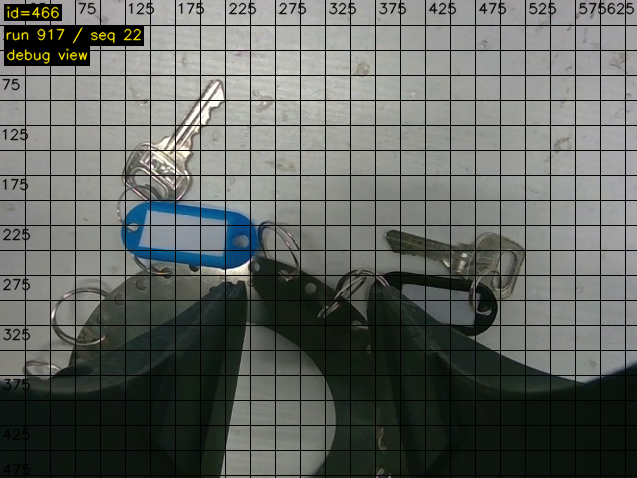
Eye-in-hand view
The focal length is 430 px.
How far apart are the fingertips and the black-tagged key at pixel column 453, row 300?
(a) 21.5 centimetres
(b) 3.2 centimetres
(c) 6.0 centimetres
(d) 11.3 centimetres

(c)

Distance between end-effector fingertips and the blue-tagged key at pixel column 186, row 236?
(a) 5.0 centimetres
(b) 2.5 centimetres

(a)

